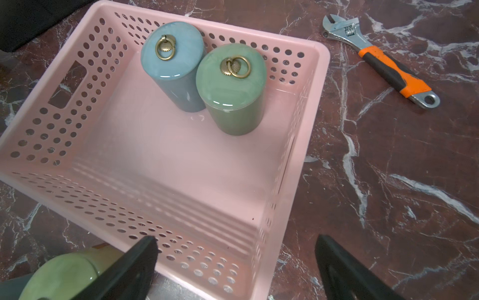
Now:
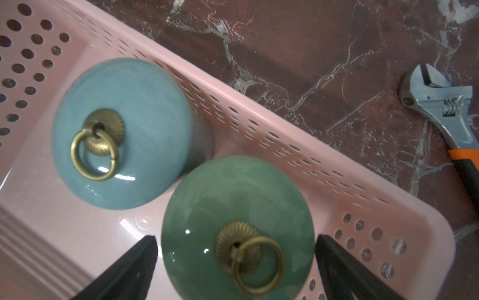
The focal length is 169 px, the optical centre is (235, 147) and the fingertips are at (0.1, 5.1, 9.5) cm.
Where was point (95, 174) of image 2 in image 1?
[165, 57]
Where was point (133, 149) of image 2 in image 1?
[180, 46]
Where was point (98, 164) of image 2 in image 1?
[166, 54]
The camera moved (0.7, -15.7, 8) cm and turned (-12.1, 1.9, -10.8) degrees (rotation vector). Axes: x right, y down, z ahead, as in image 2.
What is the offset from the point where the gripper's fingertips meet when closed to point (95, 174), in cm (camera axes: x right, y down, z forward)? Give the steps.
Same point in image 1: (165, 57)
Lens distortion: small, but non-square pixels can throw off triangulation
Estimated depth ~ 8.3 cm
Right of the camera = (x - centre x) * depth / focal length = (95 - 235) * 8.3 / 169 = -6.9 cm
Down from the camera = (y - centre y) * depth / focal length = (174 - 147) * 8.3 / 169 = 1.3 cm
Offset = (right, down, depth) - fingertips = (-6.9, 1.3, 8.3) - (0.1, 5.1, 9.5) = (-7.0, -3.8, -1.2) cm
Would closing now pinch that exact spot? no
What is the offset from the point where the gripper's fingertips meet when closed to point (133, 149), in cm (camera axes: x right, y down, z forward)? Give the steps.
Same point in image 1: (180, 46)
Lens distortion: small, but non-square pixels can throw off triangulation
Estimated depth ~ 8.4 cm
Right of the camera = (x - centre x) * depth / focal length = (133 - 235) * 8.4 / 169 = -5.1 cm
Down from the camera = (y - centre y) * depth / focal length = (149 - 147) * 8.4 / 169 = 0.1 cm
Offset = (right, down, depth) - fingertips = (-5.1, 0.1, 8.4) - (0.1, 5.1, 9.5) = (-5.2, -5.0, -1.1) cm
Would closing now pinch that exact spot? no
